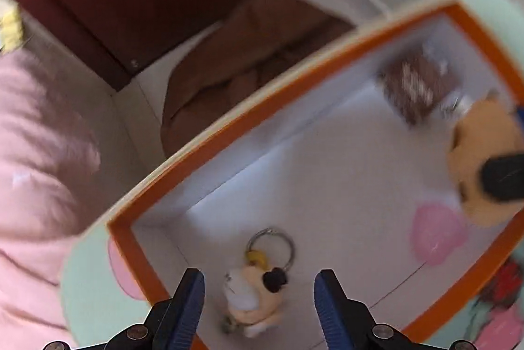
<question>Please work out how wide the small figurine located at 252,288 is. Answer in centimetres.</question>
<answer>3.2 cm.</answer>
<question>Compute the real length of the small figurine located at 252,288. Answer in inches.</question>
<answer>2.6 in.</answer>
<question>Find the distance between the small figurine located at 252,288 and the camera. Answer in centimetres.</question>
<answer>14.8 cm.</answer>
